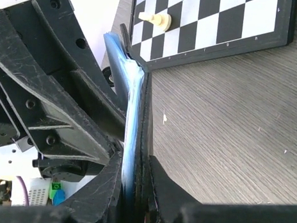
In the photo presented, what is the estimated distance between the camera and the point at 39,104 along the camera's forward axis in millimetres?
192

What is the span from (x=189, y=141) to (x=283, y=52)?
0.154 m

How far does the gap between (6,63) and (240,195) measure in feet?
0.795

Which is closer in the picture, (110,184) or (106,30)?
(110,184)

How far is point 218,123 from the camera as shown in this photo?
1.050 ft

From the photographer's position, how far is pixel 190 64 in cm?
37.7

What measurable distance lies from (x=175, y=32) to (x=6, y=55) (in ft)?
0.838

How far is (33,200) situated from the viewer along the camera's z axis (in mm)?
630

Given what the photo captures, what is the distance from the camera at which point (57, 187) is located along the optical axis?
66.2 centimetres

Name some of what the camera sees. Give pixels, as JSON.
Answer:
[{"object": "holder", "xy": [131, 100]}]

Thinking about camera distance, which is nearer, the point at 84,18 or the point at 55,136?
the point at 55,136

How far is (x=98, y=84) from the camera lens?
17.3cm

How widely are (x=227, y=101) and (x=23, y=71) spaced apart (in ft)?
0.719

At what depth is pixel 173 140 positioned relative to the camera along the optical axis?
1.274ft

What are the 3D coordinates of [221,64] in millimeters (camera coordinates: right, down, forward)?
(85, -54, 327)

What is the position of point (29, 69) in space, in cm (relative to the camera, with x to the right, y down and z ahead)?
(-7.3, -2.5, 16.8)

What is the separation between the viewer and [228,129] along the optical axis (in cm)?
30.6

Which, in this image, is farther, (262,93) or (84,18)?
(84,18)
